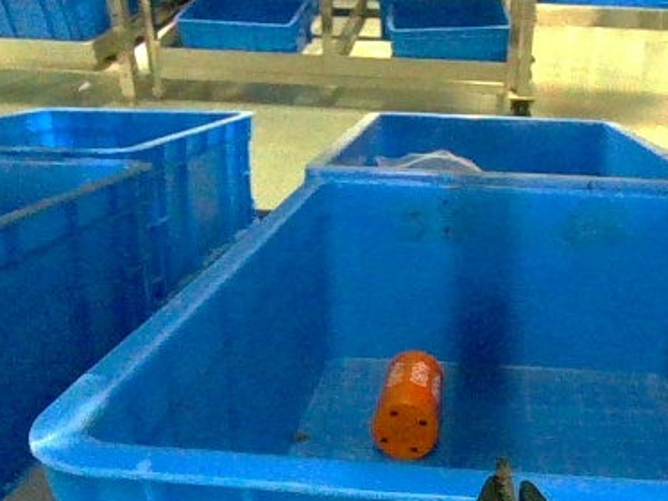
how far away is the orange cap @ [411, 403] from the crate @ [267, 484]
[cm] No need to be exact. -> I'd say 29 cm.
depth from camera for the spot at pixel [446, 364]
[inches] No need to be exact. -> Its depth is about 24 in.
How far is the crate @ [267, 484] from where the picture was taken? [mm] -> 179 mm, roughly.
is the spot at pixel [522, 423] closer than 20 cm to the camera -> no
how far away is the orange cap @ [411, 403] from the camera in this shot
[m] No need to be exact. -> 0.46 m, roughly.
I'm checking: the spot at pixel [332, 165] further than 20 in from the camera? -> yes
